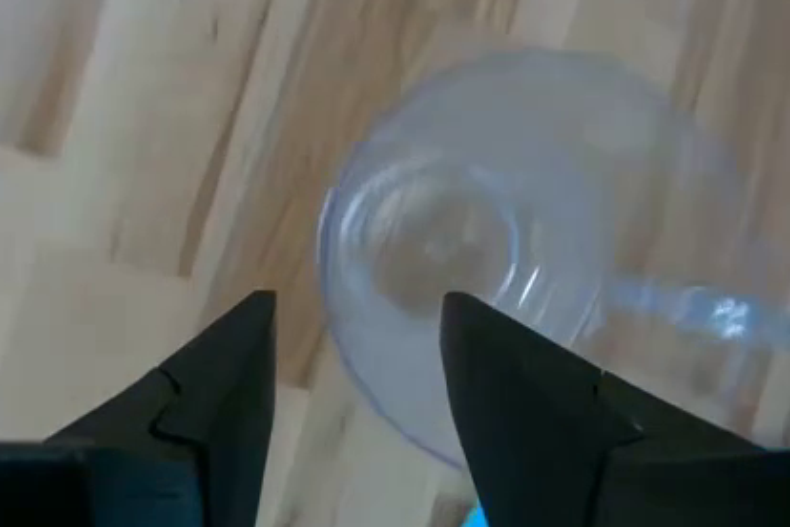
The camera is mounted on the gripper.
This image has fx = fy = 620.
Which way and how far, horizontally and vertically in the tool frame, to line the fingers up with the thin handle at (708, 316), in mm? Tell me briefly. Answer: It's 109 millimeters right and 36 millimeters down.
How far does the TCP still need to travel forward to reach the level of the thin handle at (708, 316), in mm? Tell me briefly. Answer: It's 67 millimeters.
